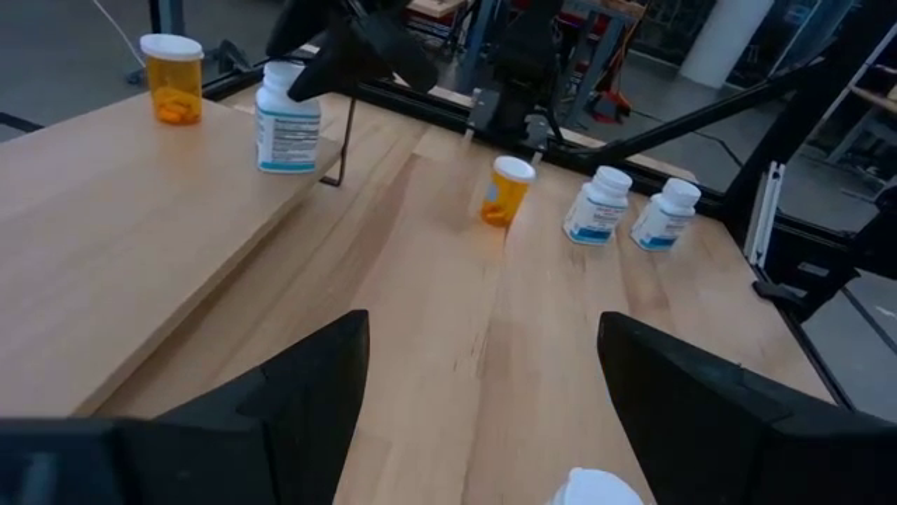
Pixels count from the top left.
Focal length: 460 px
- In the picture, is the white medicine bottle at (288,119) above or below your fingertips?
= above
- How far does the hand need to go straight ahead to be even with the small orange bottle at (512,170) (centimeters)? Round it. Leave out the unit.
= 39
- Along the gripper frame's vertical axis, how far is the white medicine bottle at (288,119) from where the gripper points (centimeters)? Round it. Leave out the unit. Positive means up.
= 4
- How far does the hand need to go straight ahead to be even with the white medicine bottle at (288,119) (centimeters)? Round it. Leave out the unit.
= 28
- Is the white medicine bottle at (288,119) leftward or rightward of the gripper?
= left
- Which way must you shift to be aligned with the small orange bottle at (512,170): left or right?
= right
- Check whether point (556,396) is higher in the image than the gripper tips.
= no
